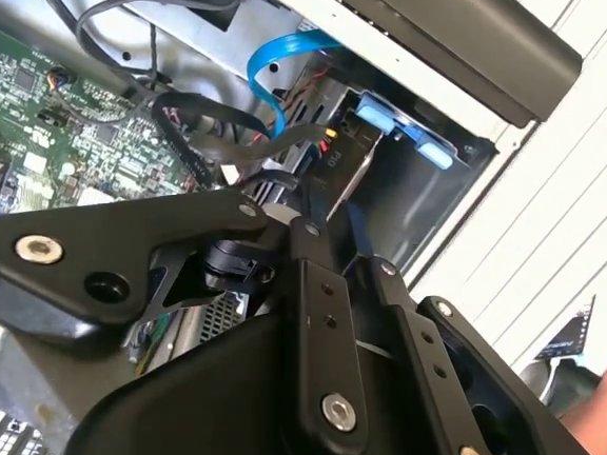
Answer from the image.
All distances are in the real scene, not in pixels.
From the spot at <163, 24> to the spot at <336, 48> it is 9.4 cm.
The camera sees the spot at <516, 362> at a depth of 44.9 cm.
The range from the camera to the spot at <175, 332> is 30.1 cm.
From where the picture was taken, the spot at <163, 24> is about 20.7 cm away.
The spot at <268, 54> has a depth from the camera of 15.8 cm.
The distance from the camera to the spot at <583, 314> comes out to 54.9 cm.
The spot at <516, 362> lies at a distance from the spot at <268, 54> of about 43.7 cm.
